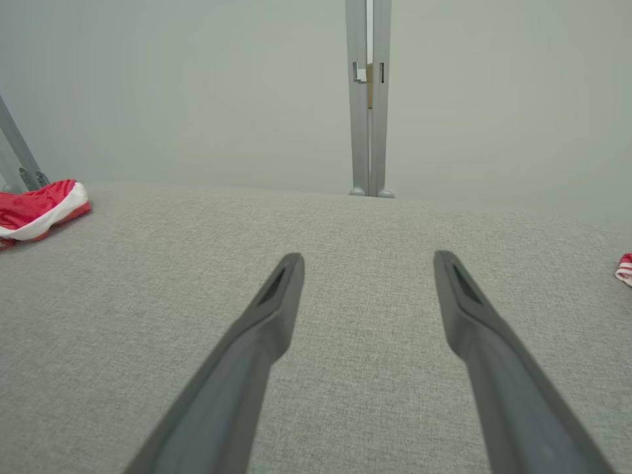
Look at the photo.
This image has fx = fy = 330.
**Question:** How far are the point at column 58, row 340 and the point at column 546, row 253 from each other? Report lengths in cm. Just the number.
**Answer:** 43.5

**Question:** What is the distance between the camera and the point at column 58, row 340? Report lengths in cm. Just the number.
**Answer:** 27.1

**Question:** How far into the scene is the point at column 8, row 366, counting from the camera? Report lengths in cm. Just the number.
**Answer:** 25.8

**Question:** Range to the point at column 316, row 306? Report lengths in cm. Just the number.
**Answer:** 26.7

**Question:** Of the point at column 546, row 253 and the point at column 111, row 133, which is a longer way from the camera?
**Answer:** point at column 111, row 133

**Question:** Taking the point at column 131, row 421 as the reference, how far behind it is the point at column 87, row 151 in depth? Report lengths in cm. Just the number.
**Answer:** 73.5

